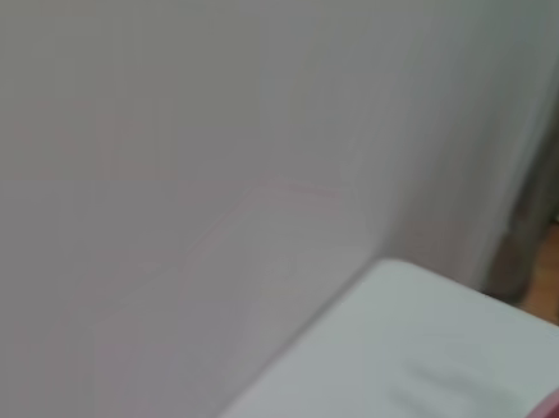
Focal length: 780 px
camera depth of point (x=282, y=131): 45.5 cm
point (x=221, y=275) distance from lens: 45.8 cm
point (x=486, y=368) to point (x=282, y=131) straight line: 30.5 cm
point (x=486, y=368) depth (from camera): 64.0 cm
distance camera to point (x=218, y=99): 37.9 cm
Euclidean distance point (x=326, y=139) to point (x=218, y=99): 15.4 cm
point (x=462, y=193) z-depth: 95.4 cm
